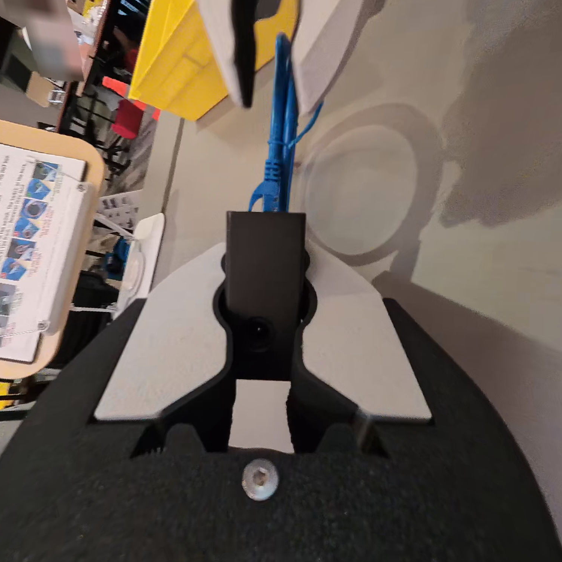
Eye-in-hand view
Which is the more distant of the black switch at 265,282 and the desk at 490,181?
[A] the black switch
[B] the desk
B
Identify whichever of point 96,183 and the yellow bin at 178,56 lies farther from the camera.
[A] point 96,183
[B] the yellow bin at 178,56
A
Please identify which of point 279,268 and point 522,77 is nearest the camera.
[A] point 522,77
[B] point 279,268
B
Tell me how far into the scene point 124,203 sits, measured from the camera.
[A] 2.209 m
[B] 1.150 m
A
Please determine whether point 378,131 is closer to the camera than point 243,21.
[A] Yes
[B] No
B
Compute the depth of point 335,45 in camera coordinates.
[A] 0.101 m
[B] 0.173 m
A
